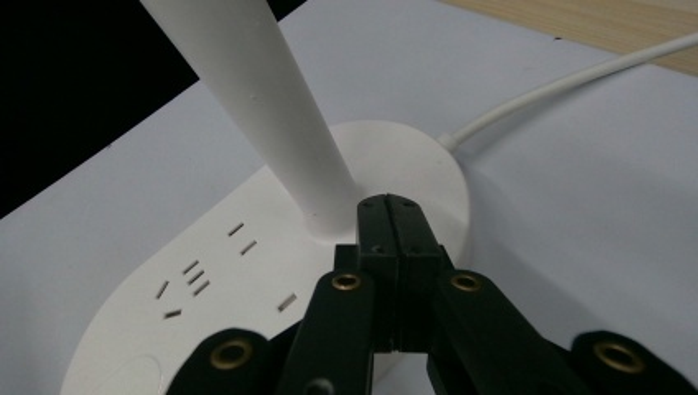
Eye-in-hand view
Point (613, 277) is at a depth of 12.9 cm.
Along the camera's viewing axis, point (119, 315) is 14.8 cm out.
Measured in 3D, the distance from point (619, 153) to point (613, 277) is 5.9 cm.
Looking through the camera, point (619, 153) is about 15.4 cm away.
